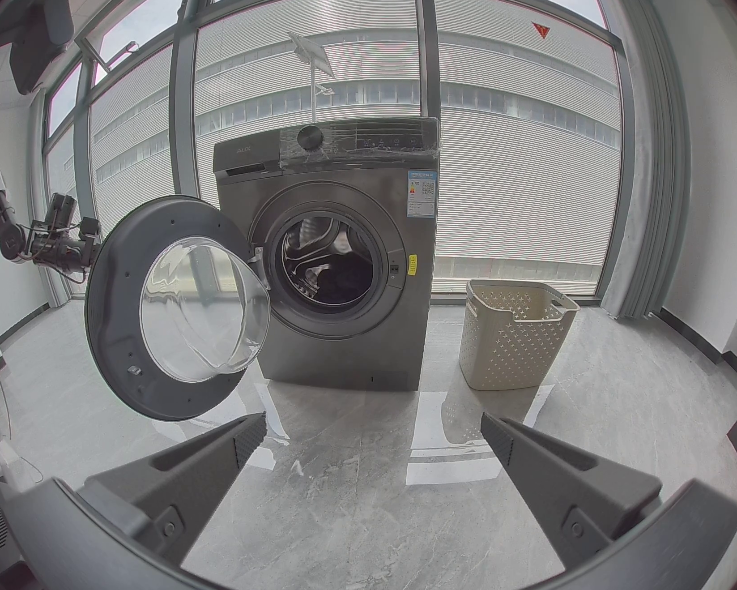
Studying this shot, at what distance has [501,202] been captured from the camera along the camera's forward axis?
118.1cm

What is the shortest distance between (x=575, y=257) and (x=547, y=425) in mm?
1296

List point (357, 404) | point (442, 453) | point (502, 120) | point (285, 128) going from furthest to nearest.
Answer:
point (502, 120), point (357, 404), point (442, 453), point (285, 128)

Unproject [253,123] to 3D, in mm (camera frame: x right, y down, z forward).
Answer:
(-667, -1003, 1085)

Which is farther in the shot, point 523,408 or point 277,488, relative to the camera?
point 523,408

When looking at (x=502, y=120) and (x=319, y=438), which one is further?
(x=502, y=120)

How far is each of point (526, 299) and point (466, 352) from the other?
34.7 centimetres

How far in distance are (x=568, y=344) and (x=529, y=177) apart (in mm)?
958

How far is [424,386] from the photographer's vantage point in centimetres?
82.1

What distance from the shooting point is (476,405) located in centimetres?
71.7

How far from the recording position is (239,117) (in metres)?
1.069

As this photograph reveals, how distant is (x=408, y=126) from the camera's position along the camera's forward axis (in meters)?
0.451

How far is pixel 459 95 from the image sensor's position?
91.5cm

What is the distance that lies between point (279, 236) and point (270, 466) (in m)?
0.644

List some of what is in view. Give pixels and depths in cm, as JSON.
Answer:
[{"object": "basket", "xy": [516, 331], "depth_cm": 65.1}, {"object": "machine", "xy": [330, 261], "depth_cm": 66.0}]

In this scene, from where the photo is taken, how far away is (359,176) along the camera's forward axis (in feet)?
1.663

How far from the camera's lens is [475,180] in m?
1.140

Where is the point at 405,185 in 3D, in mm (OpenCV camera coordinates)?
(85, -253, 509)
